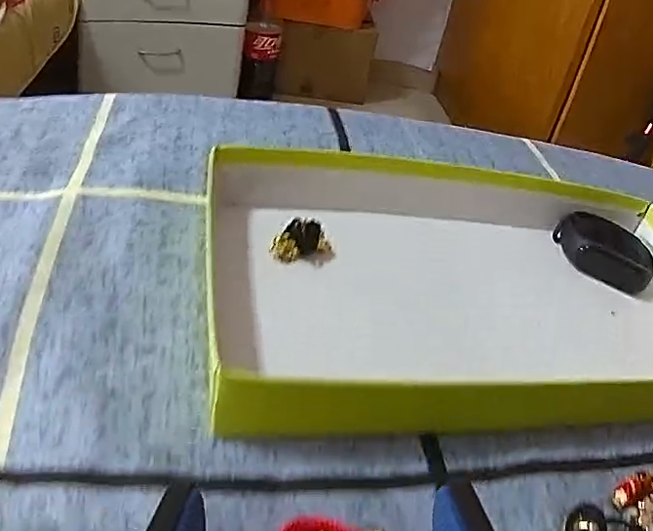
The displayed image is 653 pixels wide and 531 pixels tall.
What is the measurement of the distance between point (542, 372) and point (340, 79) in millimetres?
1505

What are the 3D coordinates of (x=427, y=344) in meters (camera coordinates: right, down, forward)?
(0.044, 0.033, 0.254)

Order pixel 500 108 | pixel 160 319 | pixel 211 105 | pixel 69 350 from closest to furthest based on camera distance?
pixel 69 350 < pixel 160 319 < pixel 211 105 < pixel 500 108

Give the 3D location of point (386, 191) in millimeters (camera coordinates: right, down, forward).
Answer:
(32, -40, 321)

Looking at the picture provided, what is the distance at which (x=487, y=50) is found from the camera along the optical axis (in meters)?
1.425

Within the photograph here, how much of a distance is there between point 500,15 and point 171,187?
1298 mm

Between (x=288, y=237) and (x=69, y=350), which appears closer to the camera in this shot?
(x=69, y=350)

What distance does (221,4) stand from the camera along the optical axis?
123.6 centimetres

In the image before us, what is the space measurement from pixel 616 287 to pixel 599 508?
15.5 cm

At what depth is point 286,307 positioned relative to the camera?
0.838 feet

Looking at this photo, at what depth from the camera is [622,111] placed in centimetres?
108.7

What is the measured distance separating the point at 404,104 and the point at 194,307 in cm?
162.2

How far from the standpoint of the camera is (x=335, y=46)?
1568 mm

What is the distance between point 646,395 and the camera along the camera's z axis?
0.224 meters

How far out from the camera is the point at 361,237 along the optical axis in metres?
0.306

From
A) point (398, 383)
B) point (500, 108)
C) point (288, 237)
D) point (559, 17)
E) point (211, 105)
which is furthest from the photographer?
point (500, 108)

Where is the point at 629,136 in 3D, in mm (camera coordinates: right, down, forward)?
(626, -284, 1120)

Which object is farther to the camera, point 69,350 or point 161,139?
point 161,139

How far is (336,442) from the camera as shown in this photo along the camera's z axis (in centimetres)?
20.7

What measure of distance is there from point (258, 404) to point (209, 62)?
127.8 cm

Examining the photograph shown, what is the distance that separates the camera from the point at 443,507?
10.9cm

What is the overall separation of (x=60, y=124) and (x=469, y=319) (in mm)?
273

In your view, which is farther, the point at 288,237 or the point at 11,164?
the point at 11,164
